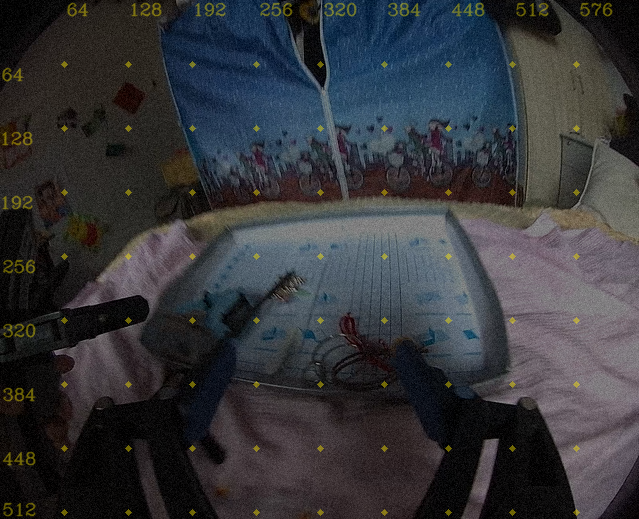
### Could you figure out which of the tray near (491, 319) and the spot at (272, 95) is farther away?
The more distant is the spot at (272, 95).

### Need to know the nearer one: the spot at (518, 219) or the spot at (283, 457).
That's the spot at (283, 457).

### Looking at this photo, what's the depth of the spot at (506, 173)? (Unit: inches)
Roughly 28.0 in.

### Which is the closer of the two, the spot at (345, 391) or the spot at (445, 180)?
I'd say the spot at (345, 391).

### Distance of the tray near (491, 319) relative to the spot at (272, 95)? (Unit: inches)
They're about 40.6 in apart.

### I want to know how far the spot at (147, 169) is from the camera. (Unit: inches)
Estimated at 70.0 in.

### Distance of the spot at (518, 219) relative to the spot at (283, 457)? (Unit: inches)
~17.3 in

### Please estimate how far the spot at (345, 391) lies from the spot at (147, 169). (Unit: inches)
It comes to 101.2 in.

